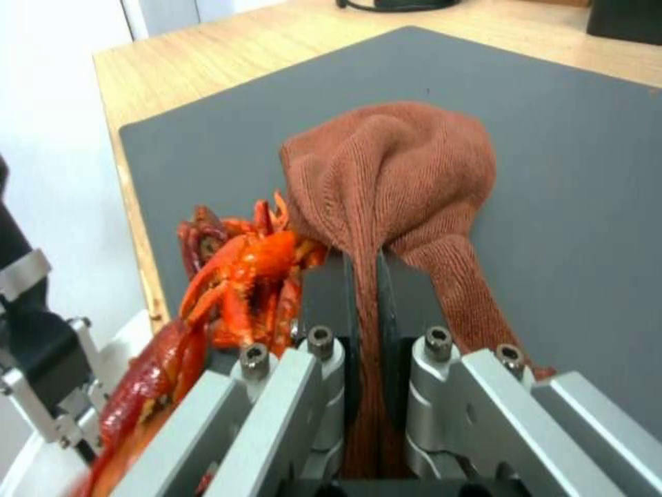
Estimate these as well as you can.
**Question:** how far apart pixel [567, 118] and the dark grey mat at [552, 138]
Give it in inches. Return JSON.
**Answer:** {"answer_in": 1.4}

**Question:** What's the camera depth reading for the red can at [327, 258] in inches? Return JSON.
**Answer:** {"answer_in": null}

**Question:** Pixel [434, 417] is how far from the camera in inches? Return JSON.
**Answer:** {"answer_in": 3.2}

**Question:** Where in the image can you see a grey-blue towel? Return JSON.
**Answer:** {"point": null}

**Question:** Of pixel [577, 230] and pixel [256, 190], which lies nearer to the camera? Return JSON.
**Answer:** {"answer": "pixel [577, 230]"}

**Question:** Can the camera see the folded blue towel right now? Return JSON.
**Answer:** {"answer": false}

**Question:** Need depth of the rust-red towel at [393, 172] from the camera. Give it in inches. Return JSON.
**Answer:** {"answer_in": 5.7}

